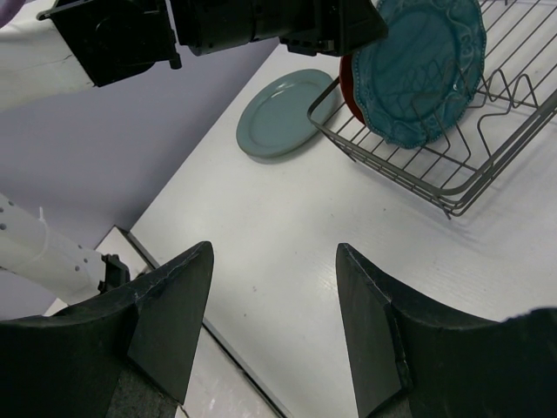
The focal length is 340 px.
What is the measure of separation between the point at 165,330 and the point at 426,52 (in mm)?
453

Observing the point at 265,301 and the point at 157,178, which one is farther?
the point at 157,178

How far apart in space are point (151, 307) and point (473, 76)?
51.0 centimetres

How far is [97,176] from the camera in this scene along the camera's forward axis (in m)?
0.730

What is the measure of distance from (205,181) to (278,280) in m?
0.309

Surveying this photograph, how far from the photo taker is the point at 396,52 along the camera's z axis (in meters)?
0.409

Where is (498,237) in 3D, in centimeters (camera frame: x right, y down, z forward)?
(23.8, 3.4, 38.0)

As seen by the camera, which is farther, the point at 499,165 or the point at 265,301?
the point at 265,301

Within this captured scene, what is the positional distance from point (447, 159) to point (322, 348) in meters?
0.295

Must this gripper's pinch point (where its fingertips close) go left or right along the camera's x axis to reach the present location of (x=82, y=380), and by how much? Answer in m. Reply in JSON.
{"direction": "left", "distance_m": 0.030}

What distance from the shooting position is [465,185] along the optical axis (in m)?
0.373

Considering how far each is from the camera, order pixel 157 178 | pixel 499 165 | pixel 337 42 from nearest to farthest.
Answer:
pixel 337 42
pixel 499 165
pixel 157 178

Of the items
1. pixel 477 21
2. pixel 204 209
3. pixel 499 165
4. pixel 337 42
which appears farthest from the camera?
pixel 204 209

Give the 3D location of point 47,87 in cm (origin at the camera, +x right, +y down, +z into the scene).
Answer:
(-18.7, -9.3, 26.4)

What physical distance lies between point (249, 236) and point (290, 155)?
0.166 meters

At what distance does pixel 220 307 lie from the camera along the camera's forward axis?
52.9 cm

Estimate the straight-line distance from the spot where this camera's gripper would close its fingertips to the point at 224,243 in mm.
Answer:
461

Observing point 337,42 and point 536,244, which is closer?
point 337,42

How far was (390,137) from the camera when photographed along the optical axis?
0.438m

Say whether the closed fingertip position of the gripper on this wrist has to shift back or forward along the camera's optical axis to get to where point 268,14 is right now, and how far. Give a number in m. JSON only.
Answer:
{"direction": "forward", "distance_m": 0.142}

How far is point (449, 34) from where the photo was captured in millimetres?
426

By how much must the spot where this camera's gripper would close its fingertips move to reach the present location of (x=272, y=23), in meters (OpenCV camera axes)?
(-0.006, -0.180, 0.150)

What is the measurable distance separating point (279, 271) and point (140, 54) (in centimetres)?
34.2

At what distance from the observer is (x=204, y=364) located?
0.482 m

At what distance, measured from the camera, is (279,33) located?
0.313m

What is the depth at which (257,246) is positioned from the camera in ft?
1.821

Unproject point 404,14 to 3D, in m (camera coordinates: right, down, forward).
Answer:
(0.137, -0.223, 0.392)
